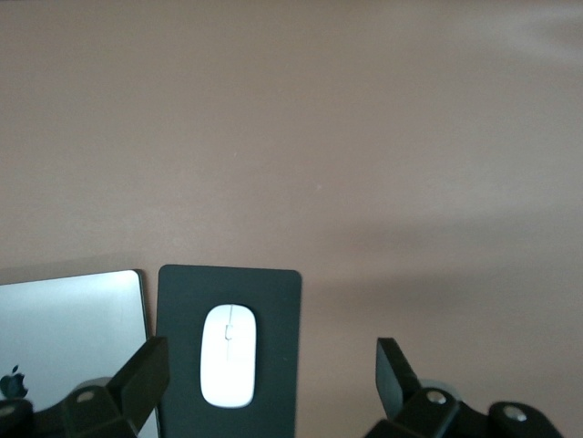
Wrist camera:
[request] you're the gripper. is the mouse less than 300 millimeters from your fingertips? Yes or no?
[reply] Yes.
[request] Lateral shift needed to align the end effector with the laptop?
[reply] Best guess: 240 millimeters to the left.
[request] What forward advance puts the fingertips level with the laptop?
[reply] The laptop: 218 millimeters.
